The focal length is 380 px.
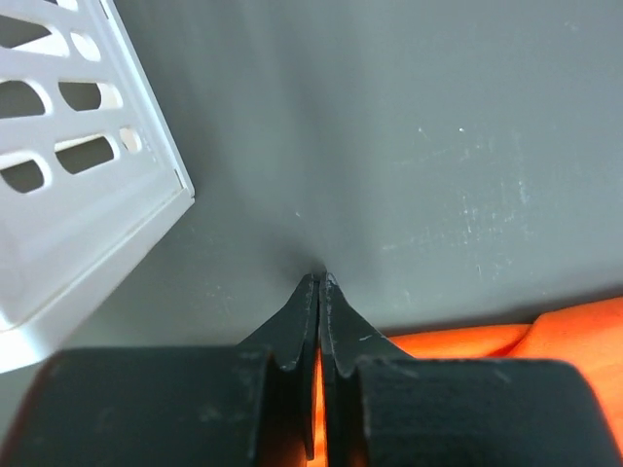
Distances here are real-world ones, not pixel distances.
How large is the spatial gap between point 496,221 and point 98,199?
131 millimetres

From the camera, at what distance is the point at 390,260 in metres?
0.147

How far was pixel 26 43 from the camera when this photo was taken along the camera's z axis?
0.115 meters

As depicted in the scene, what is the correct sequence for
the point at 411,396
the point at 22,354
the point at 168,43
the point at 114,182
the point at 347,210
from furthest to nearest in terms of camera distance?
the point at 347,210
the point at 168,43
the point at 114,182
the point at 22,354
the point at 411,396

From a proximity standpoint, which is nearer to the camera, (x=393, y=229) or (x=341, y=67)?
(x=341, y=67)

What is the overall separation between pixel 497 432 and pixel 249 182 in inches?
4.58

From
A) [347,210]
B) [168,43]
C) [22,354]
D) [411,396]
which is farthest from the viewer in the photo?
[347,210]

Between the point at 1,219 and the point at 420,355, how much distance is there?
143 mm

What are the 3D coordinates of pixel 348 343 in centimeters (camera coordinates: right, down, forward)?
(0.7, 2.3, 8.1)

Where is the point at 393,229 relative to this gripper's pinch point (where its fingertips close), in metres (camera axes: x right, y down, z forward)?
(0.028, -0.021, -0.006)

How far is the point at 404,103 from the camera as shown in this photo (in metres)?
0.127

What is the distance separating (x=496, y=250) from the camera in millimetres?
148

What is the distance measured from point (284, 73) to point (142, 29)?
45mm

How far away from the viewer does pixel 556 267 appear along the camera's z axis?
152 millimetres

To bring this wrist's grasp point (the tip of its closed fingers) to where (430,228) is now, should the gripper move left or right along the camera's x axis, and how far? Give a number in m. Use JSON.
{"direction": "right", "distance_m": 0.042}

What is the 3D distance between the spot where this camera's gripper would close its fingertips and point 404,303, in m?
0.036

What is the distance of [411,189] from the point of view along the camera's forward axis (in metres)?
0.138

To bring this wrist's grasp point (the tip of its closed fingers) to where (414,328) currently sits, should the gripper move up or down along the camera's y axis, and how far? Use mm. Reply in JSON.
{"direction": "down", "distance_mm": 20}

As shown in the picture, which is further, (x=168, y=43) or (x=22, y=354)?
(x=168, y=43)

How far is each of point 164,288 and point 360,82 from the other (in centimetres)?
10.5

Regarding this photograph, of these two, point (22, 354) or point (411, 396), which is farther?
point (22, 354)

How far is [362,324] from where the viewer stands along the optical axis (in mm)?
94

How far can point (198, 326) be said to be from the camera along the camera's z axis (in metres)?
0.154

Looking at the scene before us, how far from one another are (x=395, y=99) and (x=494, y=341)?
4.11 inches

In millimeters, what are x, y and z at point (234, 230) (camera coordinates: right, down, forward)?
(-30, -1, 140)

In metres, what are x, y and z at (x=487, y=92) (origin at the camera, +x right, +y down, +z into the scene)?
(0.058, -0.048, 0.127)

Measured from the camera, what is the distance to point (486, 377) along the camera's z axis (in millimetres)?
32
